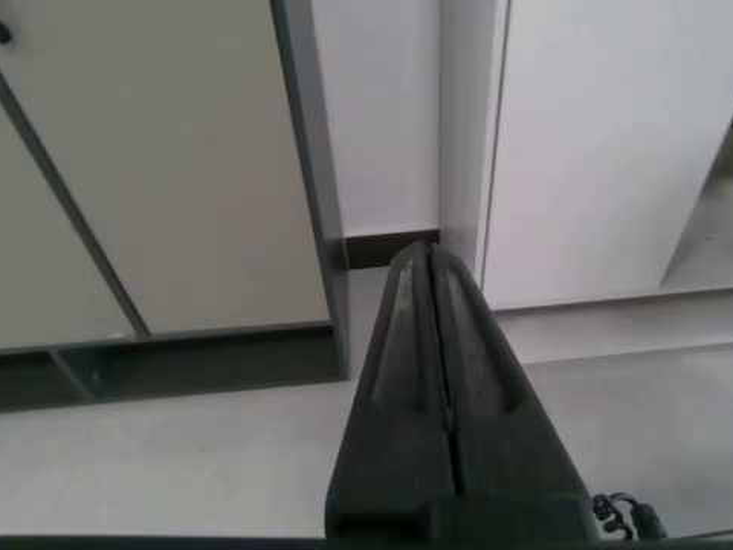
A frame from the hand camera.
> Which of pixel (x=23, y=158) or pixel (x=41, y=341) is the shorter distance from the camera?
pixel (x=23, y=158)
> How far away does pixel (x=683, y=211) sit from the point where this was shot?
555 mm
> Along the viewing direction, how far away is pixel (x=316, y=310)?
623 mm
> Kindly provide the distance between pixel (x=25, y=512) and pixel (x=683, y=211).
866 mm
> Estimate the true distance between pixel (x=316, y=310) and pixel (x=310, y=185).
177 mm
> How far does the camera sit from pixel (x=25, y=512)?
622 mm
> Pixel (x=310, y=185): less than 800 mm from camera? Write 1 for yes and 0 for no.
1
